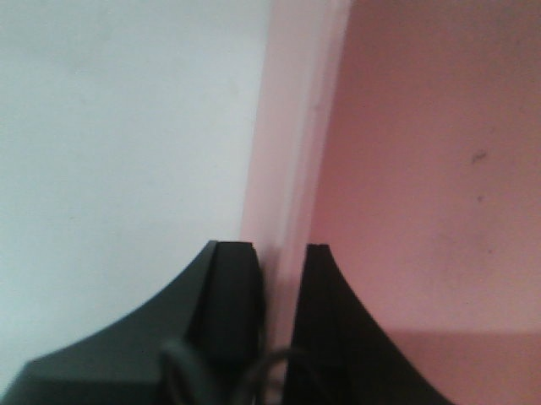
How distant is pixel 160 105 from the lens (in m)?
0.173

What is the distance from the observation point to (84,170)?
0.161 meters

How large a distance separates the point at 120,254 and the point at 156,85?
0.239ft

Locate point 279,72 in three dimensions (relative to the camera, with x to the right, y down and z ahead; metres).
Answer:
(0.007, -0.042, 0.157)

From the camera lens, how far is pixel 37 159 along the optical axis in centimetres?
16.2

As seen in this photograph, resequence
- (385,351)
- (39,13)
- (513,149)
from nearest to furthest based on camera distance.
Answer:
(385,351)
(39,13)
(513,149)

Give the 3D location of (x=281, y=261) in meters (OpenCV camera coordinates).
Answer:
(0.005, 0.019, 0.103)

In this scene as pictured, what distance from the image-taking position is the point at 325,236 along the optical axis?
0.591ft

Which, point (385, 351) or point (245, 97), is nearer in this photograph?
point (385, 351)

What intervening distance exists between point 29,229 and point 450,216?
179 millimetres

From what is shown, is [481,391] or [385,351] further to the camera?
[481,391]

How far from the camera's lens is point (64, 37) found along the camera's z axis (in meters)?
0.159

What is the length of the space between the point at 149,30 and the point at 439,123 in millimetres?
125

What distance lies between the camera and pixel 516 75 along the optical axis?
17.9cm

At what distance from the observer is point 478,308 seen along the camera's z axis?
203mm

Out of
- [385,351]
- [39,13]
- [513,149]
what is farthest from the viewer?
[513,149]

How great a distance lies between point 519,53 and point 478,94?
2.3cm

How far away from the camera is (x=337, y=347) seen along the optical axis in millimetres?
76

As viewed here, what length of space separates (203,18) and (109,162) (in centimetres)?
6.7

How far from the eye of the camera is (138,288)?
0.610 feet

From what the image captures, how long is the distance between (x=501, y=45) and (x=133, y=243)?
6.92 inches

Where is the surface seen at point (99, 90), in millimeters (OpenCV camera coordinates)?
(-59, -34, 154)
